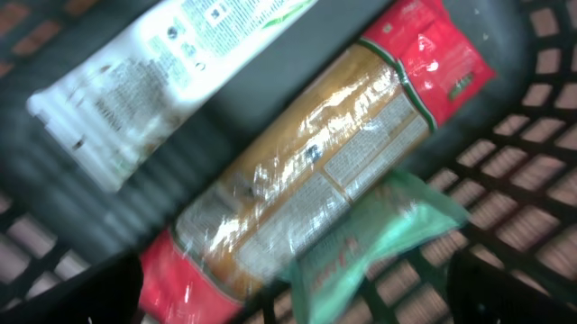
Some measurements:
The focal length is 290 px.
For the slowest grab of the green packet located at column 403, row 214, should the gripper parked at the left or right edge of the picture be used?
Left.

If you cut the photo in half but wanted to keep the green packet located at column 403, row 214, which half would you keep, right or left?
Right.

